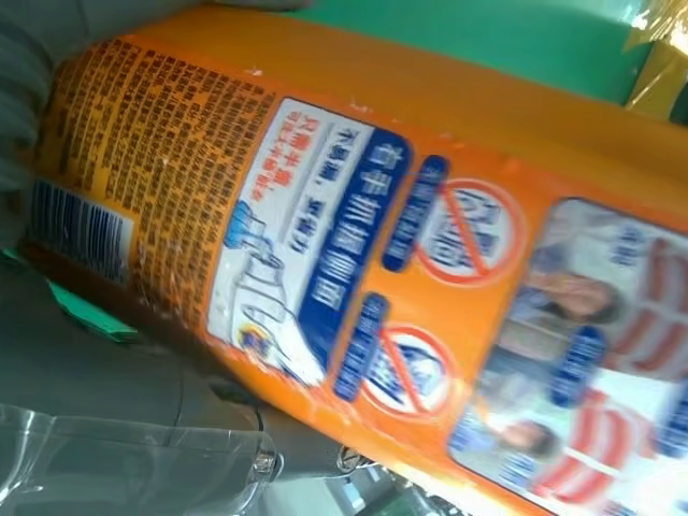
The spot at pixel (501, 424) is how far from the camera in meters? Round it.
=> 0.07 m.
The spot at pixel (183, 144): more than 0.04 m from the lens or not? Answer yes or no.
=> Yes.
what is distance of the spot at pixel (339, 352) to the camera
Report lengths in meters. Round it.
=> 0.07 m.
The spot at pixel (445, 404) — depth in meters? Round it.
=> 0.07 m.
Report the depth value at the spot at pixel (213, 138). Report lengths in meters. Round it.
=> 0.08 m.
